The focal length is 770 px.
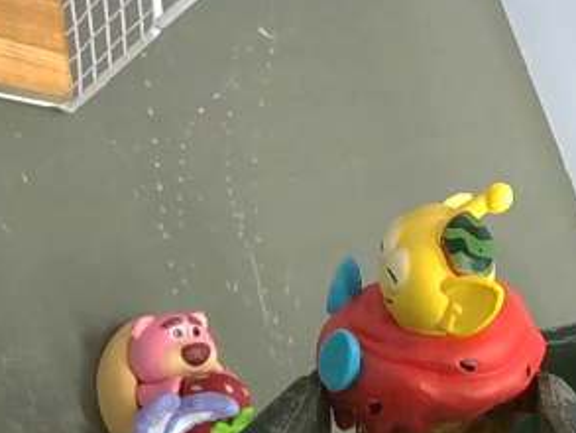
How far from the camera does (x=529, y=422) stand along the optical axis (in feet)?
0.46

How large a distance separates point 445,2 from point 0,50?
0.40m

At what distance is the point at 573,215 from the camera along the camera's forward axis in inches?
26.76

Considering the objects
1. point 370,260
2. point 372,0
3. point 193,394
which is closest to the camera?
point 193,394

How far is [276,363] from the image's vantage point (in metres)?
0.40

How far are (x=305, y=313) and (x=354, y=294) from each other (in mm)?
281

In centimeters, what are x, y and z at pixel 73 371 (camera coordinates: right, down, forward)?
(-8.6, 6.4, 32.8)

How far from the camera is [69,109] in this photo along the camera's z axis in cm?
36.2

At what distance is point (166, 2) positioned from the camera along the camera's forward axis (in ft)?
1.42

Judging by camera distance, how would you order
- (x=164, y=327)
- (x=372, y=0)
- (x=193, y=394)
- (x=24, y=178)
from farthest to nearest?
(x=372, y=0), (x=24, y=178), (x=164, y=327), (x=193, y=394)

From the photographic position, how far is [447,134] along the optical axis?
57.5 cm

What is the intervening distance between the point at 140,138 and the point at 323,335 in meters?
0.27

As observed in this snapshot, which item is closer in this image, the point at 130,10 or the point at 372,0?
the point at 130,10

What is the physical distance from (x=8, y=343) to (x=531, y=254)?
421 millimetres

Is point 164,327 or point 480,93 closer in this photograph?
point 164,327

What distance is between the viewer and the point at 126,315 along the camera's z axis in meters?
0.35

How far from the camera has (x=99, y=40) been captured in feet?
1.14

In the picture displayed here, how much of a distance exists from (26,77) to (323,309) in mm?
187

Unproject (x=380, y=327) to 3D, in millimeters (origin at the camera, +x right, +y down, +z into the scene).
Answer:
(16, 19, 128)

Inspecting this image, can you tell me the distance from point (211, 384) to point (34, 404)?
0.224 ft

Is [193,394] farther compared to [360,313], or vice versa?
[193,394]

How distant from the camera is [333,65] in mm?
510

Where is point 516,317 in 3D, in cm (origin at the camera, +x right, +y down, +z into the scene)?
(4.0, 1.8, 13.0)
